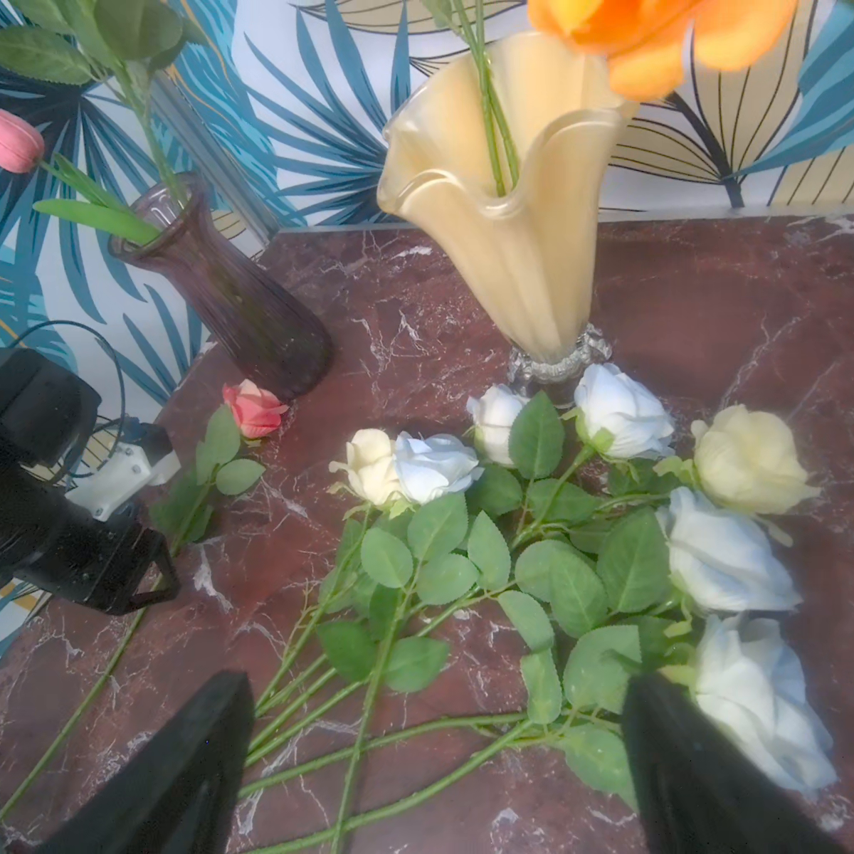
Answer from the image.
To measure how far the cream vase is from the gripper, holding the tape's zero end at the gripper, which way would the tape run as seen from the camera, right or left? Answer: right
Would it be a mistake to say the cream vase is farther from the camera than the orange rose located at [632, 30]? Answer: no
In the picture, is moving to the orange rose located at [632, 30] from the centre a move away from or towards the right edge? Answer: towards
